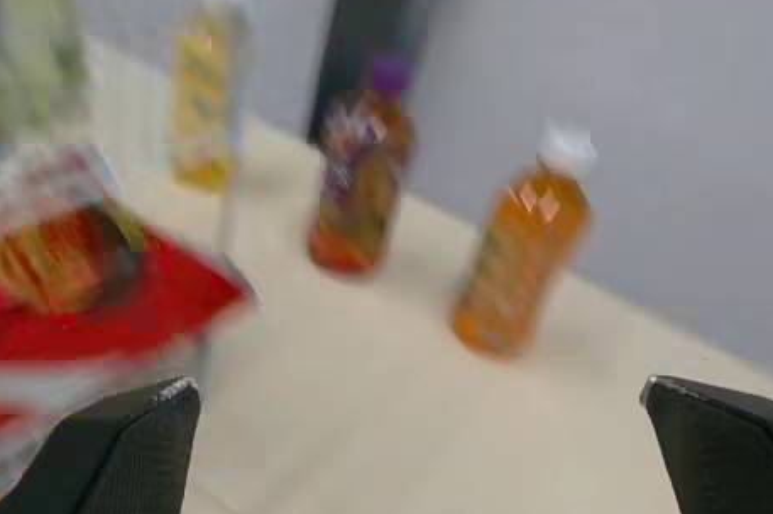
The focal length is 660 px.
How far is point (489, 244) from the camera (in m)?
0.437
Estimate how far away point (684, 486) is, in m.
0.092
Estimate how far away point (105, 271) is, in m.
0.291
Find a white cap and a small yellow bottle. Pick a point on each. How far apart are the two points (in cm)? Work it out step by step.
White cap: pixel (567, 151), depth ≈ 40.6 cm
Small yellow bottle: pixel (213, 44), depth ≈ 47.2 cm
Offset in the image plane ≈ 25.3 cm
Depth offset = 47.2 − 40.6 = 6.6 cm
Straight-line distance = √(offset in the image plane² + depth offset²) = √(25.3² + 6.6²) = 26.1 cm
